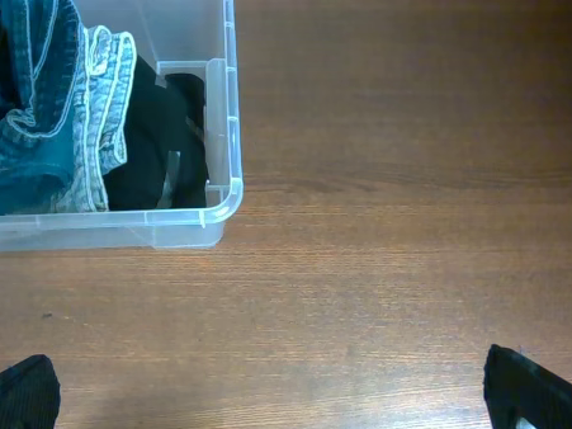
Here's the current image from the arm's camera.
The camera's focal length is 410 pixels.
the black garment seen at (x=159, y=182) offset from the jaw tips along pointing direction:
288 mm.
side offset from the jaws to the black garment seen at (x=159, y=182):
87 mm to the left.
